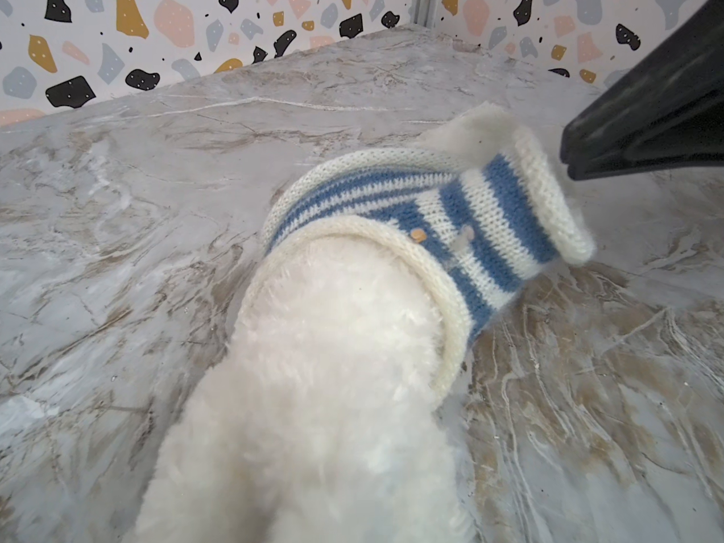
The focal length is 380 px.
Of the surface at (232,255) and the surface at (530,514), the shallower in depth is the surface at (530,514).
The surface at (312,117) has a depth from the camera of 0.49 metres.
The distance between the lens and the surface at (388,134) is 0.48 metres.
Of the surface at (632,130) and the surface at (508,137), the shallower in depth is the surface at (632,130).
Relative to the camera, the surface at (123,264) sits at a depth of 0.29 metres.
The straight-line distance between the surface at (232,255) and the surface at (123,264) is 0.09 metres.
